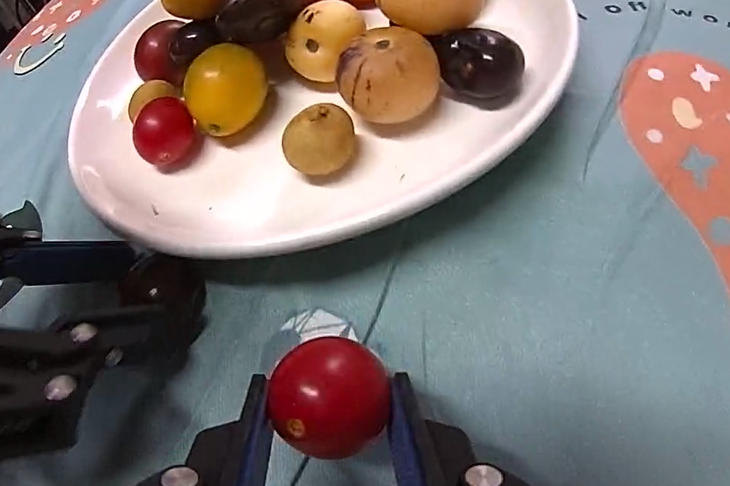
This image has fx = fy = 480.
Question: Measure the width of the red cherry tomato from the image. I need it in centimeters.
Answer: 2.9cm

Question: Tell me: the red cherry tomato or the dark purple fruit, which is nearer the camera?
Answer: the red cherry tomato

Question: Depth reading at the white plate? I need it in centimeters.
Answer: 18.4cm

